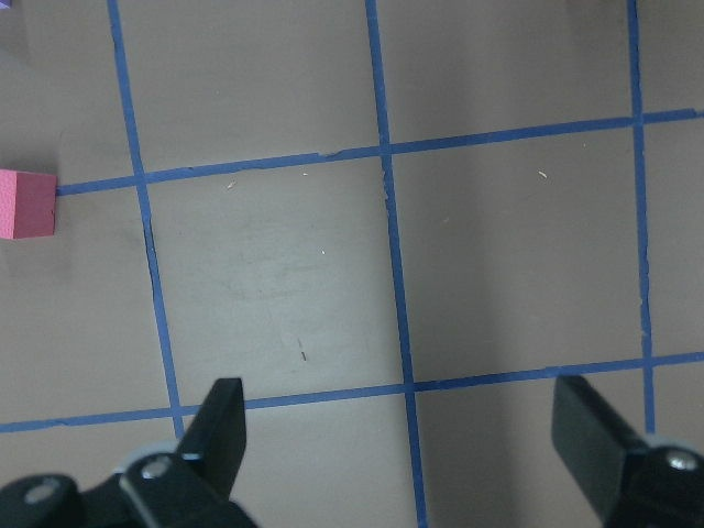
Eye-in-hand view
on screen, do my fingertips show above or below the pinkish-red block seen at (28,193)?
below
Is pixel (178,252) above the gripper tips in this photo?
yes
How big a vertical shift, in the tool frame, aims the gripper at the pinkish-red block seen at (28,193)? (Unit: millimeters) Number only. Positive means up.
37
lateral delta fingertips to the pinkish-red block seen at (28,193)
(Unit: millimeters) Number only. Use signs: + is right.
-319
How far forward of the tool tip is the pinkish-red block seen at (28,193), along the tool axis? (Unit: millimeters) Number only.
311
